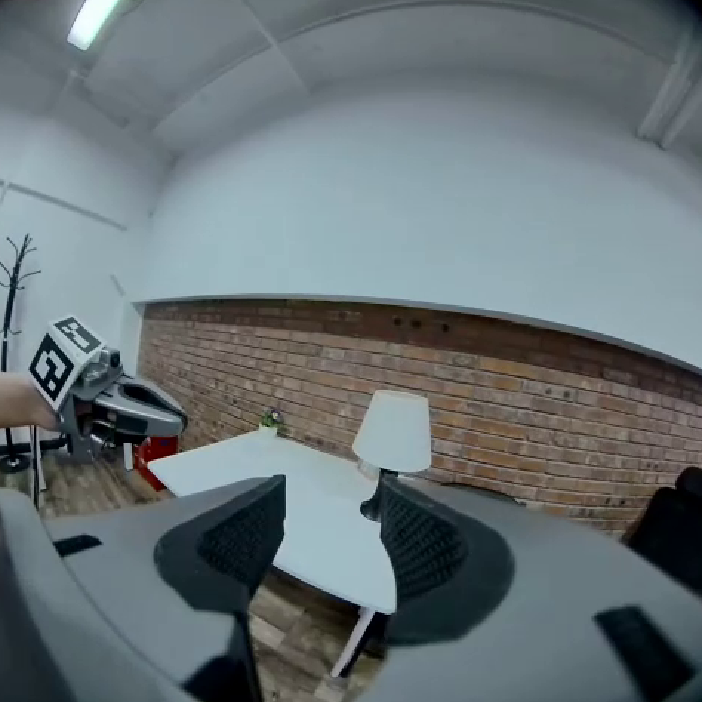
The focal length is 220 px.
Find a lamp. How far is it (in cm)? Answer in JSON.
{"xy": [393, 433], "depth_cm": 51.4}
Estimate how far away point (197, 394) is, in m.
1.343
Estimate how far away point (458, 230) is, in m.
0.681
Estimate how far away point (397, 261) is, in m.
0.763
